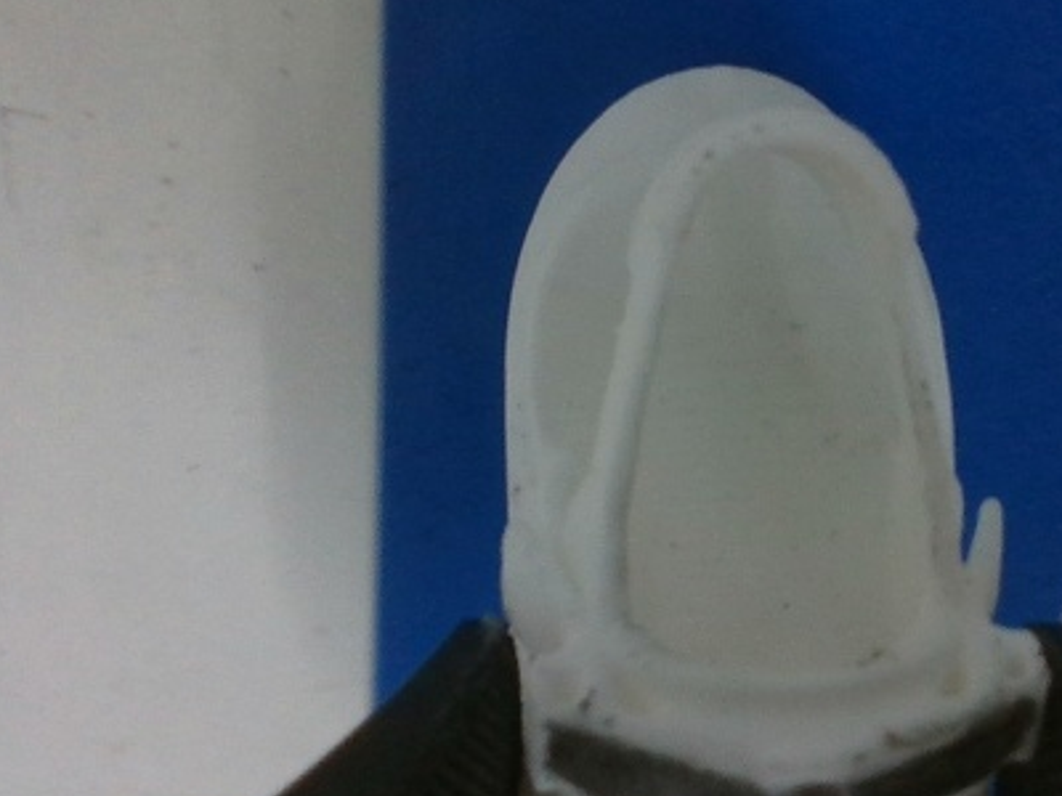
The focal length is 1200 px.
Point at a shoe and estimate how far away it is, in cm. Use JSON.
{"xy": [781, 693], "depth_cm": 11.3}
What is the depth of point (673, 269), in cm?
14.6
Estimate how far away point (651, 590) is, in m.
0.13
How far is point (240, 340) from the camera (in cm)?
17.1
